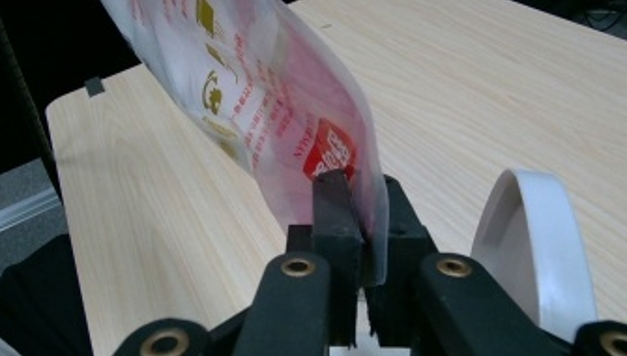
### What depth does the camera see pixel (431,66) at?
18.2 inches.

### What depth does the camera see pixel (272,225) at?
13.4 inches.

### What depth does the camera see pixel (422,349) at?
3.0 inches.

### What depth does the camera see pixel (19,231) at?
47.0 inches.

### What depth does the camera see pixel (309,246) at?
3.5 inches.

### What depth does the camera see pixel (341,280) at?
3.1 inches.

